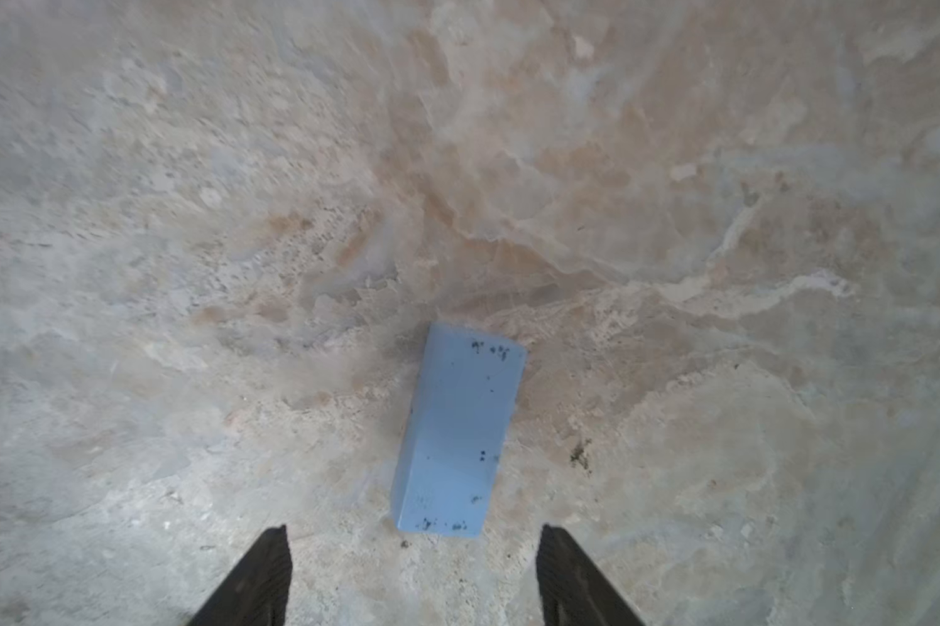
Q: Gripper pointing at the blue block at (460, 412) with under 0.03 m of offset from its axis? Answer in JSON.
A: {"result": true}
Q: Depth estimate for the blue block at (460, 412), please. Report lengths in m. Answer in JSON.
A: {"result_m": 0.130}
